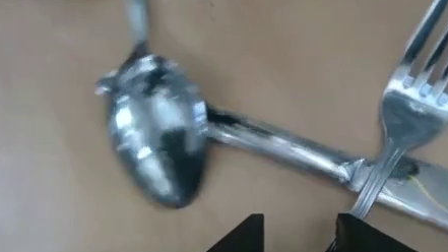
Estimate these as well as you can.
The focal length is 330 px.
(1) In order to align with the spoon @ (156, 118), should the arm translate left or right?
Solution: left
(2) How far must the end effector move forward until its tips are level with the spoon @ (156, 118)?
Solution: 3.3cm
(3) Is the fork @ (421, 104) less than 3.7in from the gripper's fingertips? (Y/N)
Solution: Y
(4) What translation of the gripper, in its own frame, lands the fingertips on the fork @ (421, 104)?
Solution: 4.5cm right, 3.7cm up, 2.7cm forward
